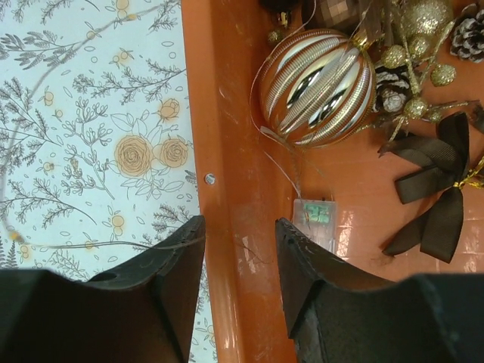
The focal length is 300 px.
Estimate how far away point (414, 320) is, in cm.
3.6
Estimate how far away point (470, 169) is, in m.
0.21
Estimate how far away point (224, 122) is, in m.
0.15
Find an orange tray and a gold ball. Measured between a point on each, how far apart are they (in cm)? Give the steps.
Orange tray: at (251, 194), depth ≈ 18.5 cm
Gold ball: at (442, 76), depth ≈ 18.1 cm
Gap in the image plane ≈ 14.0 cm
Depth gap = 18.5 - 18.1 = 0.4 cm
Distance = √(gap in the image plane² + depth gap²) = √(14.0² + 0.4²) = 14.0 cm
